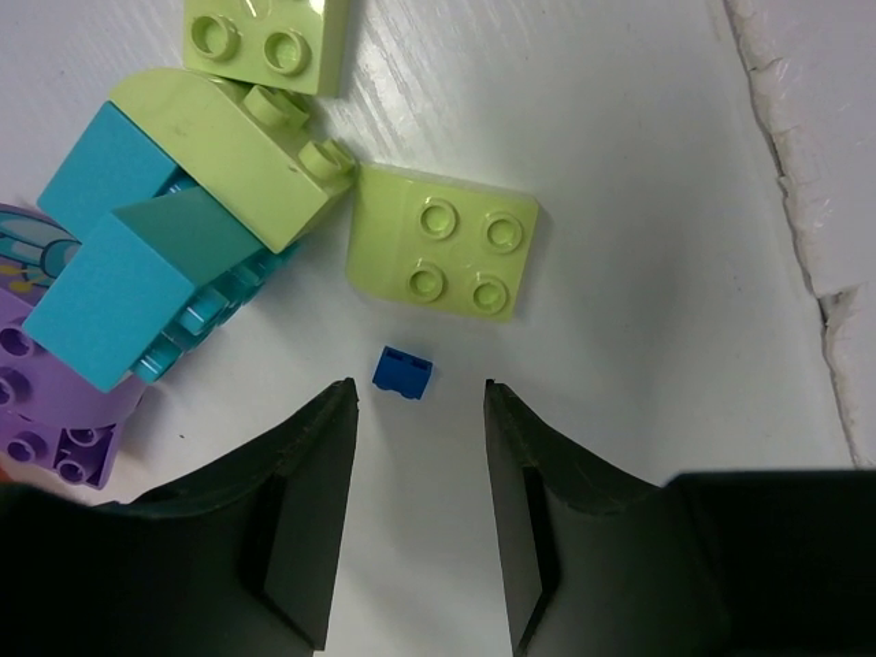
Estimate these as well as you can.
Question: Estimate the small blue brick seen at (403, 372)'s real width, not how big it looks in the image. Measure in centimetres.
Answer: 1.5 centimetres

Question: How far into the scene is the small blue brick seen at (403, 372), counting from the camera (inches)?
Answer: 6.3 inches

